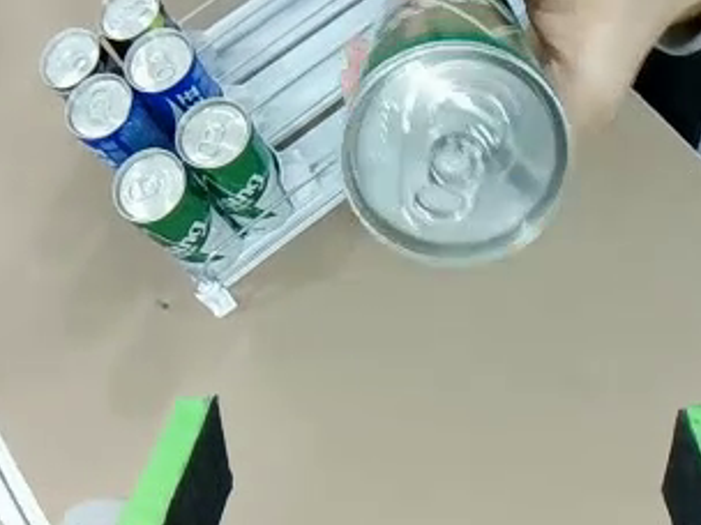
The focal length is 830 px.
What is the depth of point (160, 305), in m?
0.639
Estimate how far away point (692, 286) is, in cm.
60.9
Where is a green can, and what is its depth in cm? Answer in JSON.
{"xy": [160, 199], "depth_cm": 51.8}
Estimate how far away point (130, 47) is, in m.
0.597
